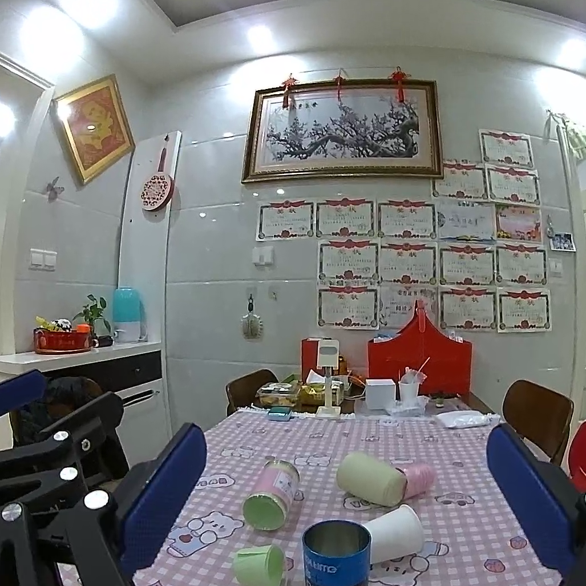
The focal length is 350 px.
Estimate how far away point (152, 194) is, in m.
1.633
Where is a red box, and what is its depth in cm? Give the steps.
Location: (419, 354)
Edges: (366, 347), (472, 354)
Apparent size = √((472 - 366)² + (354 - 347)²) = 106 px
Physical size ≈ 42.7 cm
Distance from the camera = focal length · physical size / apparent size = 350 · 42.7 / 106 = 141.0 cm
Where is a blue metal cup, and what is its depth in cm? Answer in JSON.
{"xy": [337, 570], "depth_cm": 26.6}
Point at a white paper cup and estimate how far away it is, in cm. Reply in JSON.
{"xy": [396, 533], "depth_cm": 38.6}
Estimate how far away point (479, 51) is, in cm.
144.8
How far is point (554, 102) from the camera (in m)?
1.421
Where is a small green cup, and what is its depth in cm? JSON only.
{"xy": [260, 568], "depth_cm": 31.4}
